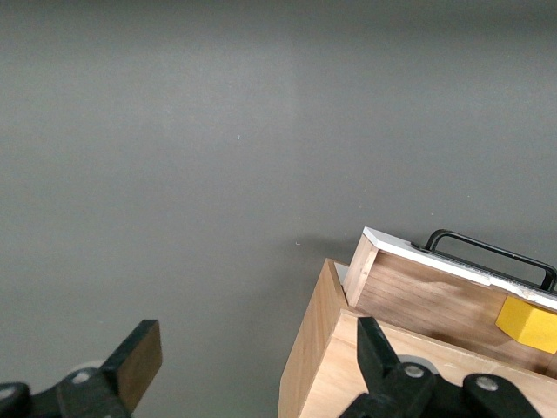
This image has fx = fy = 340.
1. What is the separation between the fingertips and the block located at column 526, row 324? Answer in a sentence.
The block located at column 526, row 324 lies roughly 16.7 inches from the fingertips.
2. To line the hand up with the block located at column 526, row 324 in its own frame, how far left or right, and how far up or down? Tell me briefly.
You'd move 12.7 inches right and 4.1 inches down.
